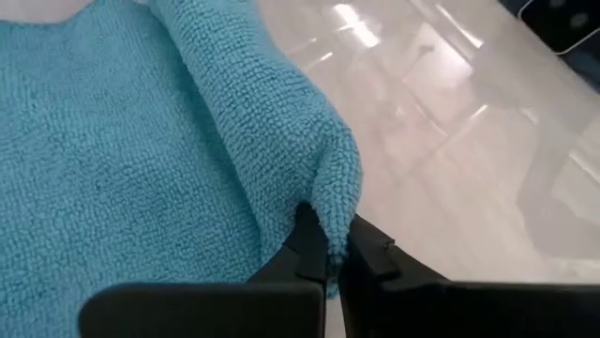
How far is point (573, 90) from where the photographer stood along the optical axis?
0.205 m

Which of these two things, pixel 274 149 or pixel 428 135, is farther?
pixel 428 135

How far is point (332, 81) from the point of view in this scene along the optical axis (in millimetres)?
156

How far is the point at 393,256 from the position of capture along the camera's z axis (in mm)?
68

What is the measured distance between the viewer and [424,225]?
13.6cm

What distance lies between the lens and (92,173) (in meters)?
0.117

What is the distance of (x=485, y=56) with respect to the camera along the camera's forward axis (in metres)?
0.197

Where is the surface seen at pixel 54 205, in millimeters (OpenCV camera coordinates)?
(-91, 12, 111)

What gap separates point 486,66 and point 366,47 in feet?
0.277

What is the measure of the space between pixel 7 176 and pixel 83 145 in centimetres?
2.7

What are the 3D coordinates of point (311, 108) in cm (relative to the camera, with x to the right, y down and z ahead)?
(0.3, -2.4, 11.2)

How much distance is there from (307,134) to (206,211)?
4.9 centimetres

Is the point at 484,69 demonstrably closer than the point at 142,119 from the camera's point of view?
No

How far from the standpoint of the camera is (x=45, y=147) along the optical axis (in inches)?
4.66

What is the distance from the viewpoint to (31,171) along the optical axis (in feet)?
0.375

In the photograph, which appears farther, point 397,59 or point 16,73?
point 397,59

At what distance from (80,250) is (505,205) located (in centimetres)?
18.7

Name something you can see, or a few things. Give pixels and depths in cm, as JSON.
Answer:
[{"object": "towel", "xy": [330, 211], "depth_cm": 9.4}]
